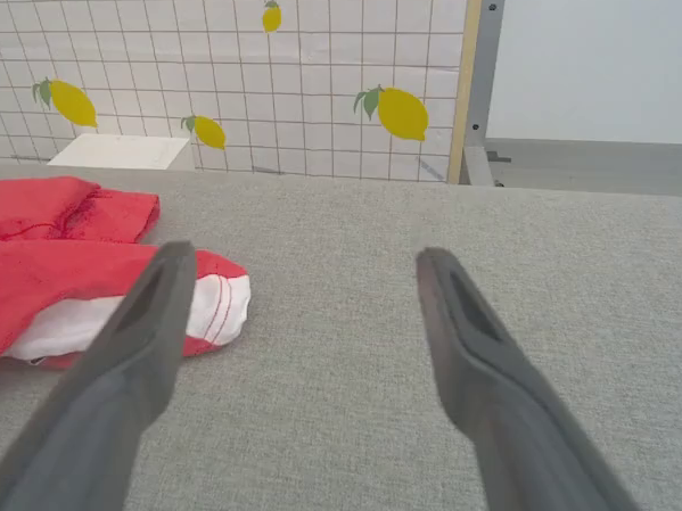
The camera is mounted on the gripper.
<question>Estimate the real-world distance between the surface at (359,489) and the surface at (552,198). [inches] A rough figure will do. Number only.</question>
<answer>11</answer>
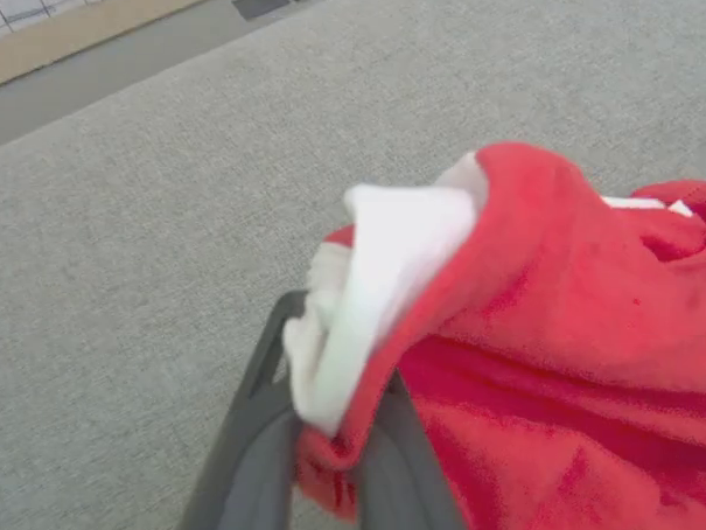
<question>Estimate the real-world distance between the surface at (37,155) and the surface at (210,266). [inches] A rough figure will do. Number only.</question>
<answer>4</answer>
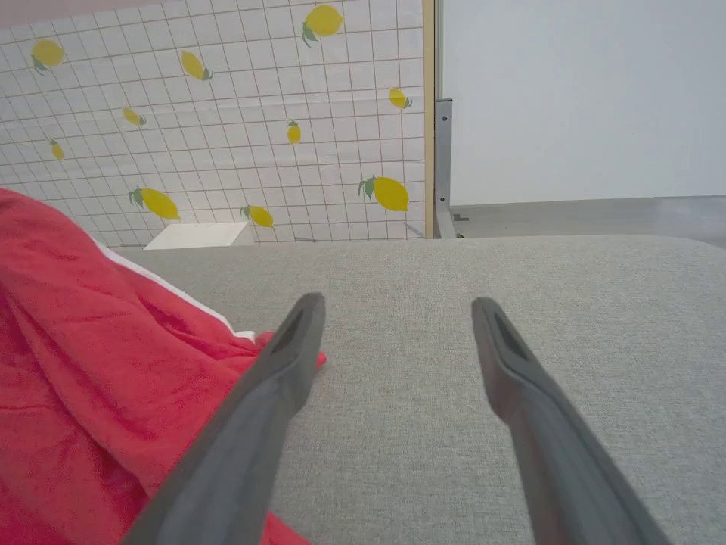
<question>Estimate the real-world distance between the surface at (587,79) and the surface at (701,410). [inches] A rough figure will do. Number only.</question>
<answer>36</answer>
